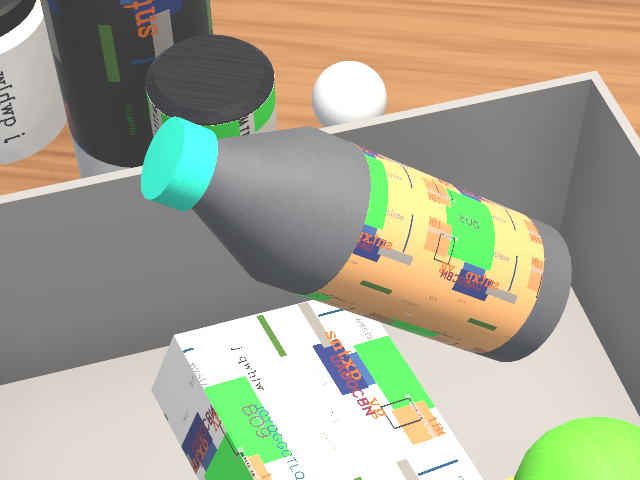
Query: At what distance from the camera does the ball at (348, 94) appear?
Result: About 65.0 cm
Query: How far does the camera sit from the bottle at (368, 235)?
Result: About 44.2 cm
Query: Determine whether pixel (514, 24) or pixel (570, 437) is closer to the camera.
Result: Pixel (570, 437)
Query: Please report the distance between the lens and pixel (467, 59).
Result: About 71.8 cm
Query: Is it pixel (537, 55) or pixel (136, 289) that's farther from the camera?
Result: Pixel (537, 55)
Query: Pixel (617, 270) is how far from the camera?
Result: About 55.0 cm
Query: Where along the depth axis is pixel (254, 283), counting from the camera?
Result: About 57.2 cm
